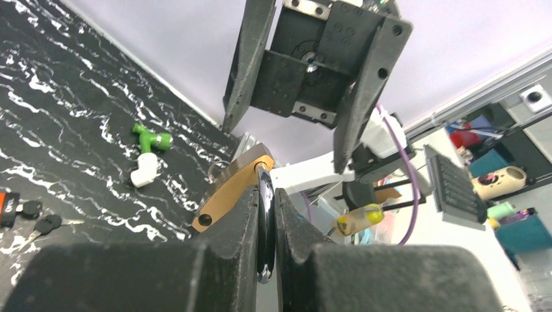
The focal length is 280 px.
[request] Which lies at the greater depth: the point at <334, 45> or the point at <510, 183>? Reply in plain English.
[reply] Of the point at <334, 45> and the point at <510, 183>, the camera is farther from the point at <510, 183>.
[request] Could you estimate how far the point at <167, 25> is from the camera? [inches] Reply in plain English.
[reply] From the lens, the point at <167, 25> is about 28.1 inches away.
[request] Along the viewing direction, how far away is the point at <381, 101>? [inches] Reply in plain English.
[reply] The distance from the camera to the point at <381, 101> is 29.4 inches.
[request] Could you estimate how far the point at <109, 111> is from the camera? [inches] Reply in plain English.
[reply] Looking through the camera, the point at <109, 111> is about 24.1 inches away.
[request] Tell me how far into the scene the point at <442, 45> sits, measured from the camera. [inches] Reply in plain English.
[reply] The point at <442, 45> lies at roughly 24.8 inches from the camera.
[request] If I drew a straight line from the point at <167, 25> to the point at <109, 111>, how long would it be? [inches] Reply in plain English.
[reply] Going straight from the point at <167, 25> to the point at <109, 111> covers 10.7 inches.
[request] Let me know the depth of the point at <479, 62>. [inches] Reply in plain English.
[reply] In camera coordinates, the point at <479, 62> has a depth of 25.2 inches.
